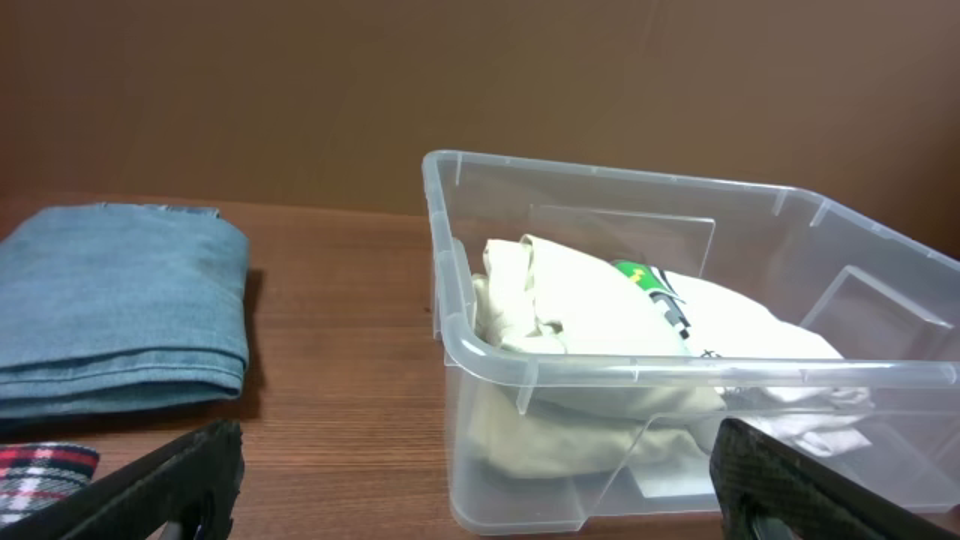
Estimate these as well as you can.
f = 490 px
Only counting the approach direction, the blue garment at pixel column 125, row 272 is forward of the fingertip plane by 23.3 cm.
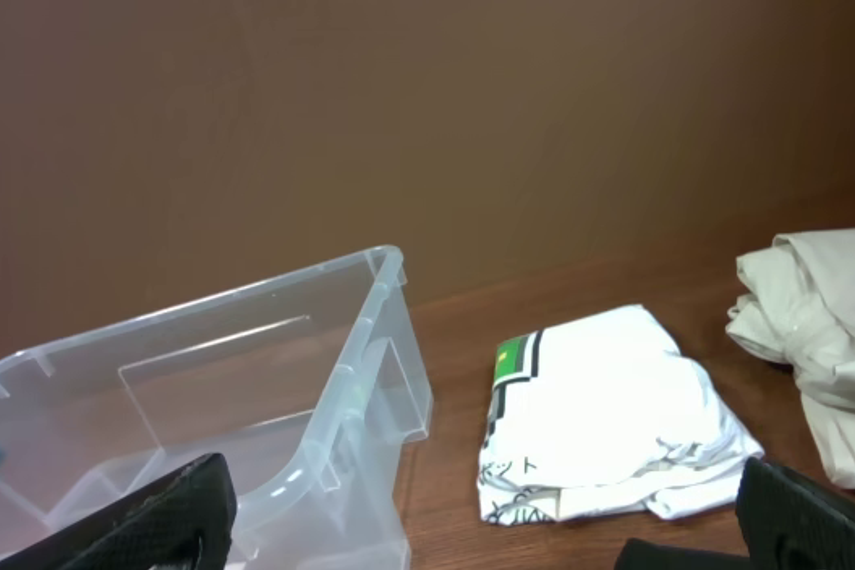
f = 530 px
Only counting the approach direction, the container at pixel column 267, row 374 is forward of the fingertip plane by 32.3 cm.
